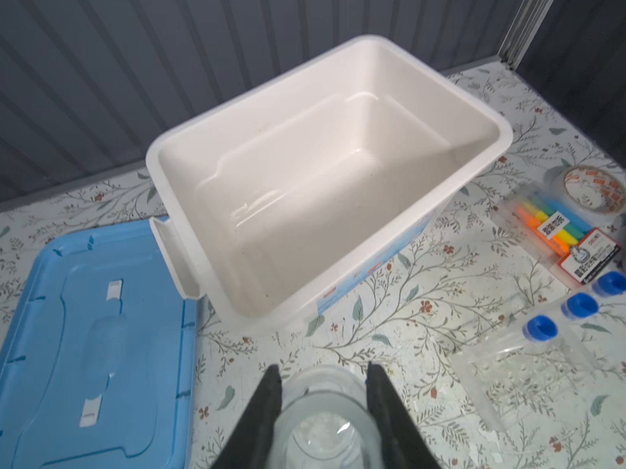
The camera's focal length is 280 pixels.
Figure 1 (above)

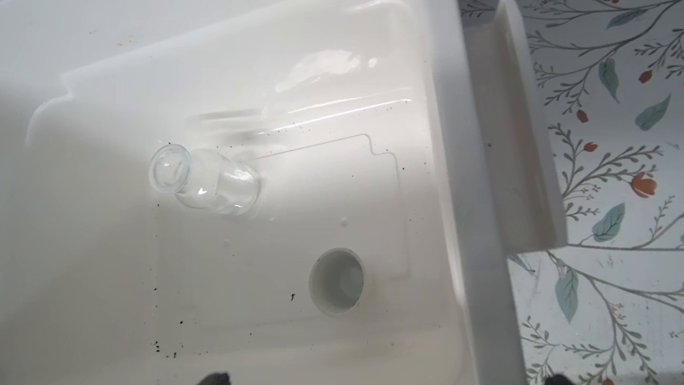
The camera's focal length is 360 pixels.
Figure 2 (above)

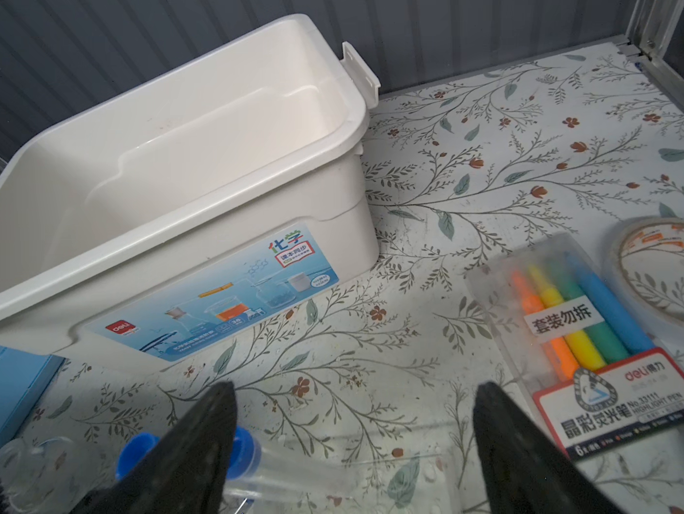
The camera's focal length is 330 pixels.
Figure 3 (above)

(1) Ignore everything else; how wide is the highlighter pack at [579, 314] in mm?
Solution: 95 millimetres
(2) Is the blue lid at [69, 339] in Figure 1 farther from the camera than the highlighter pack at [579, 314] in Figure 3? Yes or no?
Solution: yes
